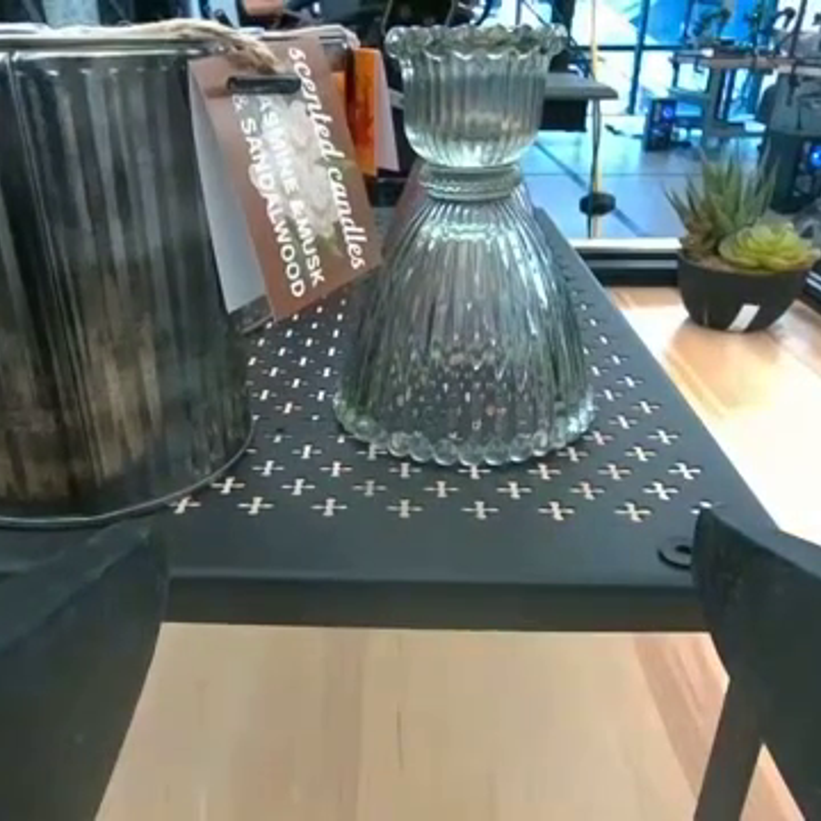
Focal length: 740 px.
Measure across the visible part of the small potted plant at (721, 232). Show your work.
Physical size ≈ 14.1 cm
Endpoints: (689, 182), (776, 318)
Size in the image = √((776 − 689)² + (318 − 182)²) = 161 px
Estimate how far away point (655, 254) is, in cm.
76.6
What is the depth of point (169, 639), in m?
0.313
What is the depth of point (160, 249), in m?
0.141
